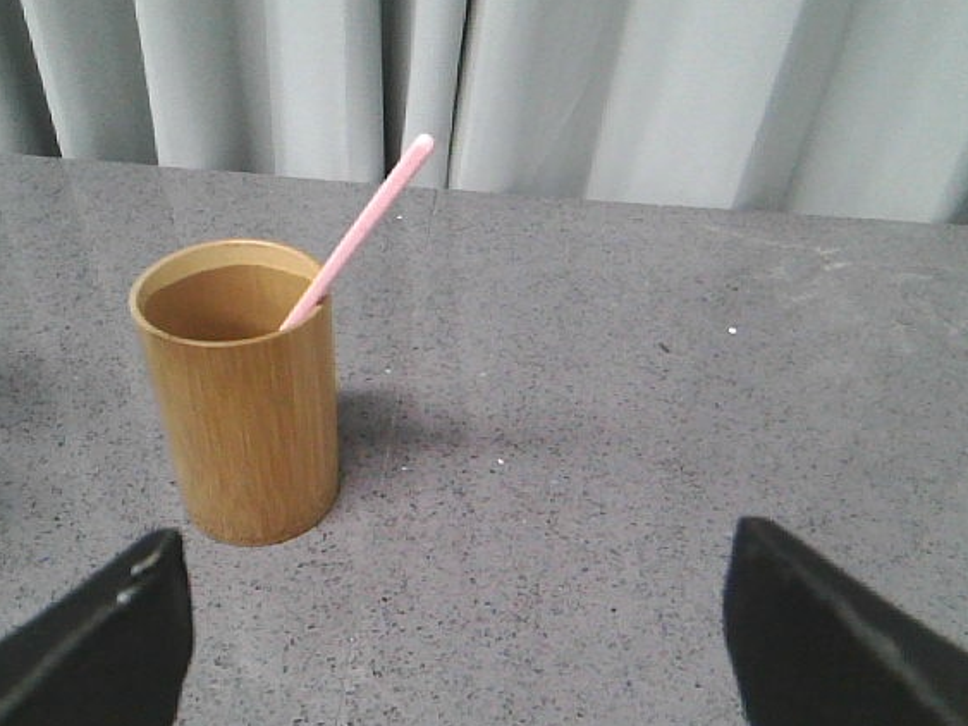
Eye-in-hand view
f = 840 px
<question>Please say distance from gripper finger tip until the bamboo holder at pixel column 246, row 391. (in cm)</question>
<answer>Approx. 25.0 centimetres</answer>
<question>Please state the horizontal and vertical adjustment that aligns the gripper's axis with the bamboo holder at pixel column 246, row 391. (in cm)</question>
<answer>Left 9.1 centimetres, down 6.6 centimetres</answer>
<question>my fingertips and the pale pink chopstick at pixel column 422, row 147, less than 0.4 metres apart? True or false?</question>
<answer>True</answer>
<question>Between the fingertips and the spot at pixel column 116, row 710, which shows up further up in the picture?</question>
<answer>The fingertips</answer>
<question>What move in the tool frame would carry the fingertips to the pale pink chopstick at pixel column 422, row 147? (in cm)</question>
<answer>Left 1.7 centimetres, up 3.4 centimetres, forward 20.9 centimetres</answer>
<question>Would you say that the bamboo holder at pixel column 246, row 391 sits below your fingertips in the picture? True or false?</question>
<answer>False</answer>
